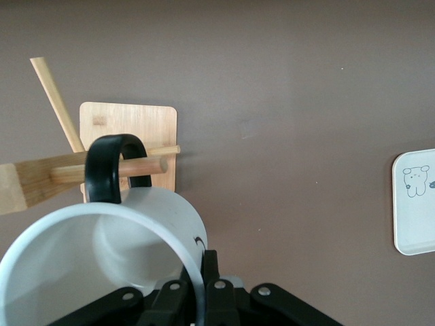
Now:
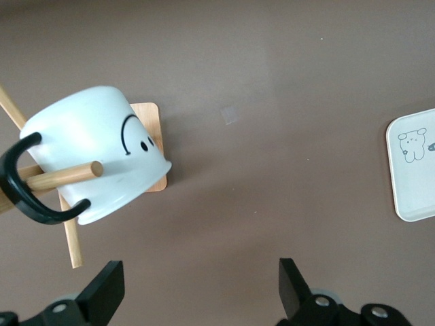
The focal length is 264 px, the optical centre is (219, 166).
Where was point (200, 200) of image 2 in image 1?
[206, 212]
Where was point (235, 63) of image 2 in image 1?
[258, 80]
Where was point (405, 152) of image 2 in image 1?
[408, 186]
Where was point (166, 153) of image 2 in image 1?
[178, 160]
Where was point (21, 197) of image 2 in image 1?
moved
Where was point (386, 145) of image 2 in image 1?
[391, 178]
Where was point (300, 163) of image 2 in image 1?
[308, 185]
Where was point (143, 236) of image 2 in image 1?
hidden
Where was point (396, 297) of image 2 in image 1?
out of view
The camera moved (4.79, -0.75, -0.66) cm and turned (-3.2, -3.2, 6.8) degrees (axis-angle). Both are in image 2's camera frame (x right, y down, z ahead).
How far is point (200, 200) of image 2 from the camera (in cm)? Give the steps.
In image 1: (206, 212)
Lens distortion: small
Corrected for the turn = (206, 212) rotated by (3.2, 3.2, -6.8) degrees = (225, 197)
Parallax in x = 225 - 200 = 25 px
Pixels from centre = 225 - 219 = 6 px
Depth = (focal length · move right - pixels from centre · move ahead) / parallax = (264 · 4.79 - 6 · (-0.66)) / 25 = (1264.56 - (-3.96)) / 25 = 1268.52 / 25 = 50.7 cm
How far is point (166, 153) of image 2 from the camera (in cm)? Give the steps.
In image 1: (178, 160)
Lens distortion: small
Corrected for the turn = (178, 160) rotated by (3.2, 3.2, -6.8) degrees = (192, 149)
Parallax in x = 192 - 166 = 26 px
Pixels from centre = 192 - 219 = -27 px
Depth = (focal length · move right - pixels from centre · move ahead) / parallax = (264 · 4.79 - (-27) · (-0.66)) / 26 = (1264.56 - 17.82) / 26 = 1246.74 / 26 = 48.0 cm
